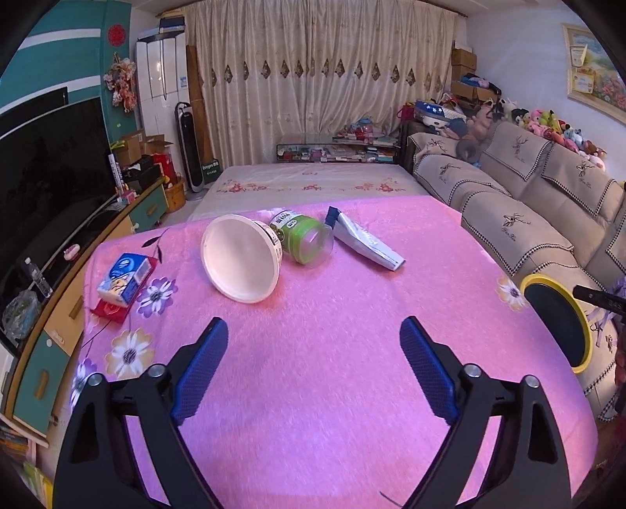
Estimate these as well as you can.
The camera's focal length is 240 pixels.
lens-to-pixel (506, 336) distance = 8 in
more distant of pixel (258, 267) / pixel (186, 432) = pixel (258, 267)
z offset pixel (338, 116) from pixel (181, 431) = 87 in
extra camera distance pixel (338, 191) compared to pixel (382, 424) = 60 in
